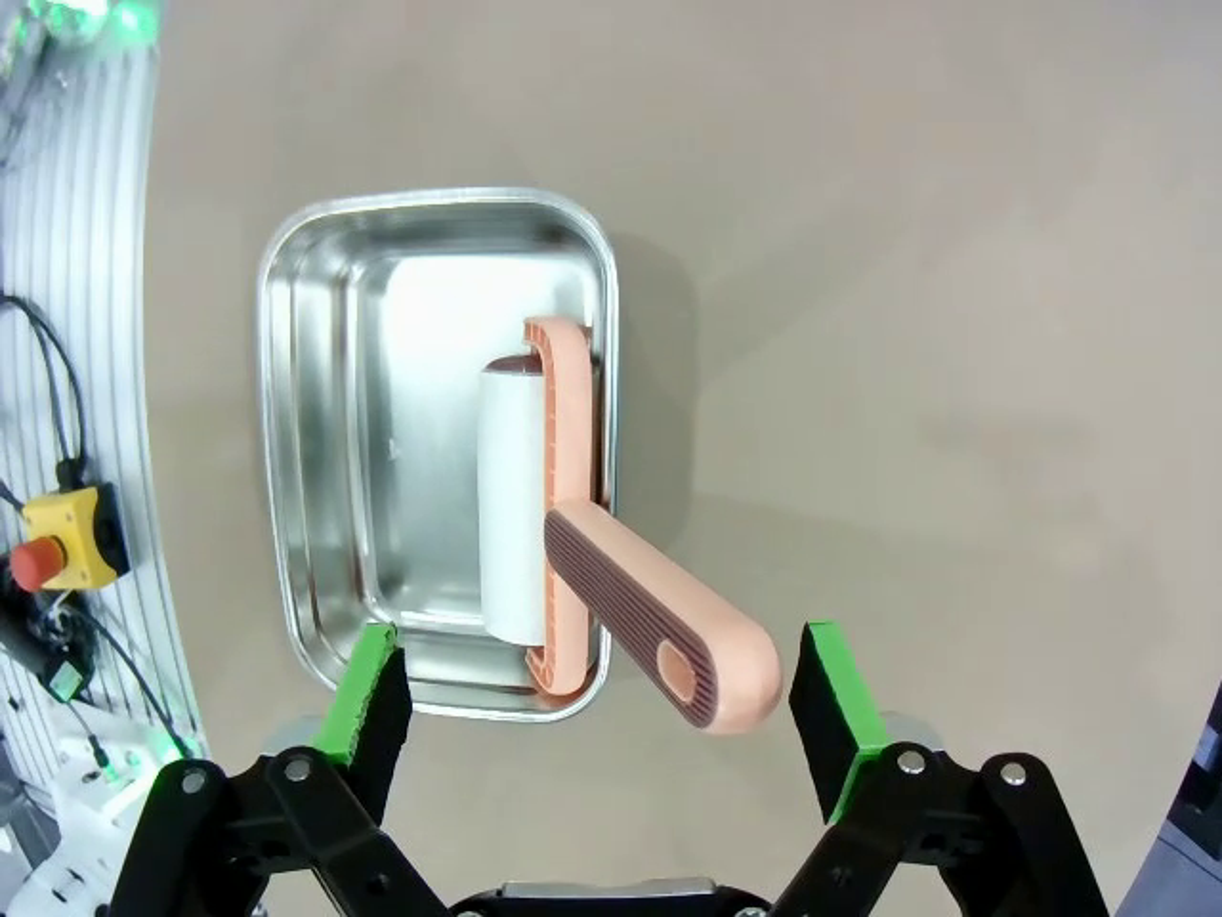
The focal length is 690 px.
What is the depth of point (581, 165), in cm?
25.5
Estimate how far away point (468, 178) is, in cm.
25.9
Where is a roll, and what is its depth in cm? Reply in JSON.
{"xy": [510, 381], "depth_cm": 22.7}
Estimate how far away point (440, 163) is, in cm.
25.9
